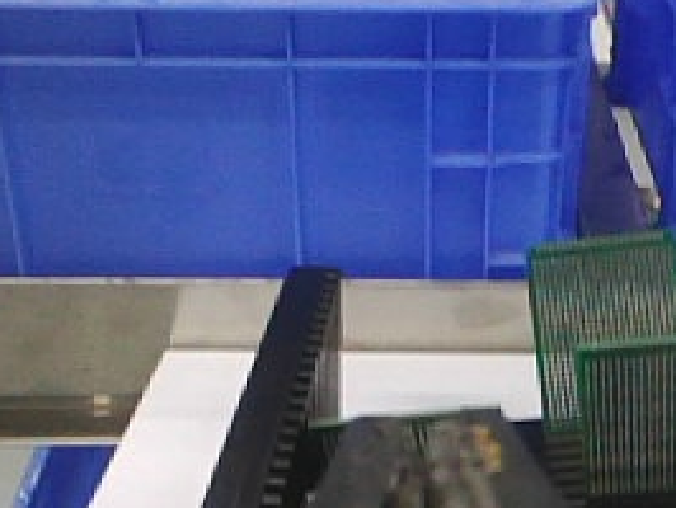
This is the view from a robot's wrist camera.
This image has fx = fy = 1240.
Input: Has the surface at <313, 118> got more than 30cm of space between it and the camera?
a. No b. Yes
Output: b
Input: If you stretched a string from the surface at <6, 430> straight to the surface at <163, 422>, how long would it be?
a. 14.1cm b. 23.4cm
Output: a
Input: Guess how far the surface at <163, 422> is from the lens.
a. 56.1cm b. 31.2cm
Output: a
Input: Okay, how far behind the surface at <115, 31> does the surface at <36, 387> sit?
a. 4.5cm b. 8.7cm
Output: b
Input: Distance of the surface at <313, 118> relative to the surface at <59, 171>?
a. 12.5cm b. 3.5cm c. 6.6cm
Output: a
